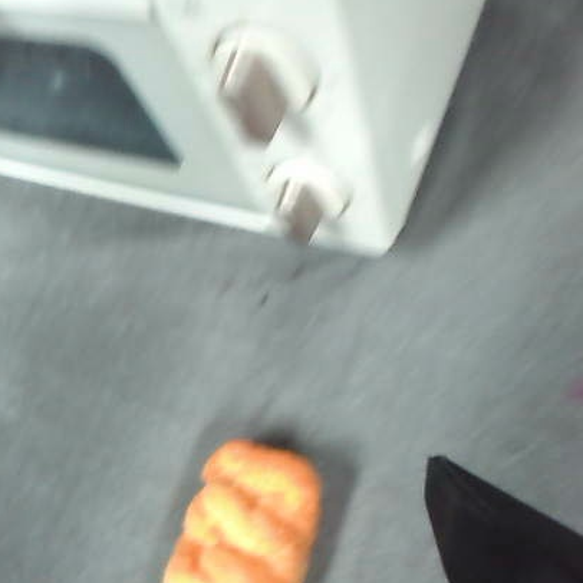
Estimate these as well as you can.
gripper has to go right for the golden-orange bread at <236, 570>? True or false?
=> true
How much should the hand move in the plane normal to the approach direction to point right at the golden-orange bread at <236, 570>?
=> Go 1.3 centimeters right and 12.3 centimeters down.
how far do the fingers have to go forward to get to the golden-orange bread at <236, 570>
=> 11.2 centimeters along the approach axis.
